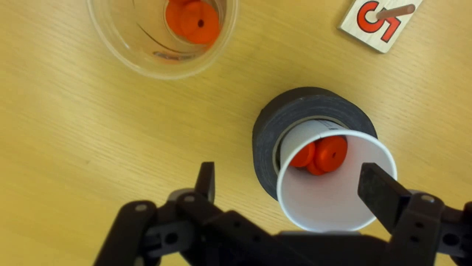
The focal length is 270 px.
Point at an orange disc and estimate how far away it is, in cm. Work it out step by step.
Pixel: (332, 146)
Endpoints: (316, 151), (345, 155)
Size in the image = √((345 − 316)² + (155 − 151)²) = 29 px
Physical size ≈ 3.0 cm
Depth = focal length × physical size / size in the image = 270 × 3.0 / 29 = 27.9 cm
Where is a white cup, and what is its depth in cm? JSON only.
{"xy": [323, 206], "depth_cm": 24.0}
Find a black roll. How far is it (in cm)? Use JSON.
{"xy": [305, 103], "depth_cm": 24.6}
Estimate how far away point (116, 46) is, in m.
0.178
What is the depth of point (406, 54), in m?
0.275
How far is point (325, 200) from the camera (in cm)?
24.7
